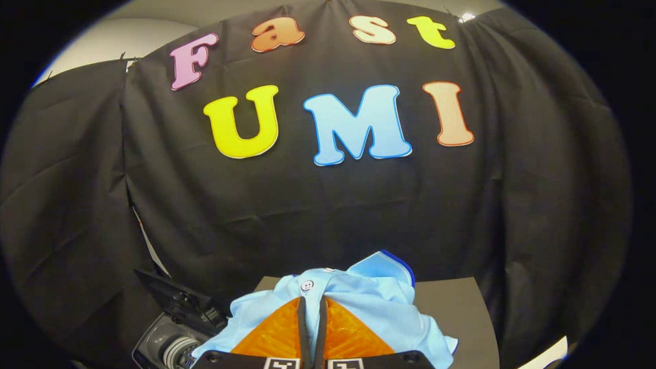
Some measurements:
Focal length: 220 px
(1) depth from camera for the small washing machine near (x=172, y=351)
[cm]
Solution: 33.7 cm
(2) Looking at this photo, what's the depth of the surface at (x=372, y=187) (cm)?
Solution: 78.2 cm
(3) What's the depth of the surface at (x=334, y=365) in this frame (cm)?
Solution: 5.3 cm
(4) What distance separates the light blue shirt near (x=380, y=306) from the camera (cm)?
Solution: 12.1 cm
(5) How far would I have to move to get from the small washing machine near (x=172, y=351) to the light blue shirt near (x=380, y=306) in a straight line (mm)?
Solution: 746 mm
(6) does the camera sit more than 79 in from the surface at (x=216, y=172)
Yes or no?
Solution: no
